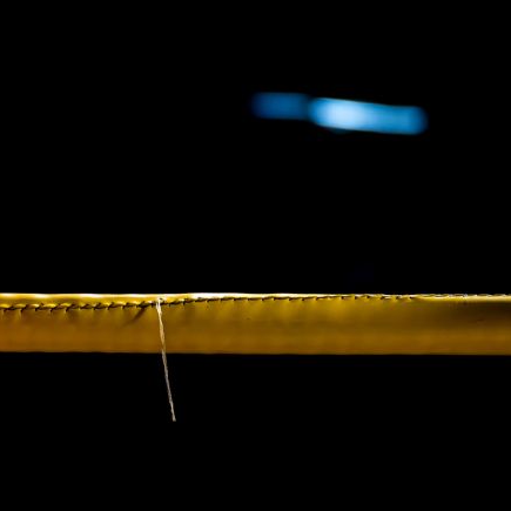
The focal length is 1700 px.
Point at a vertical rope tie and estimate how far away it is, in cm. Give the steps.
Pixel: (165, 357)
Opposite edges: (156, 295), (173, 421)
Span in pixels = √((173 - 156)² + (421 - 295)²) = 127 px
Actual span ≈ 8.4 cm
Depth = focal length × actual span / span in pixels = 1700 × 8.4 / 127 = 112.4 cm
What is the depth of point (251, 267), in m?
1.54
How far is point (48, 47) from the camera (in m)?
1.55
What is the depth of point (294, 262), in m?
1.55
